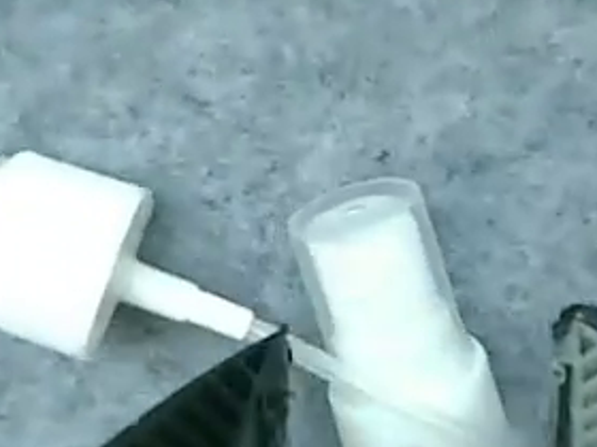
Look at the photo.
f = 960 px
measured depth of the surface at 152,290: 116 millimeters
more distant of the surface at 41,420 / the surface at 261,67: The surface at 41,420
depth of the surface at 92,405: 142 millimeters
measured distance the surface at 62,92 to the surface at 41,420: 52 millimeters
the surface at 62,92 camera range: 120 millimeters
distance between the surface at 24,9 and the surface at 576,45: 65 millimeters
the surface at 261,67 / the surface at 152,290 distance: 30 millimeters
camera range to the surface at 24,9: 115 millimeters
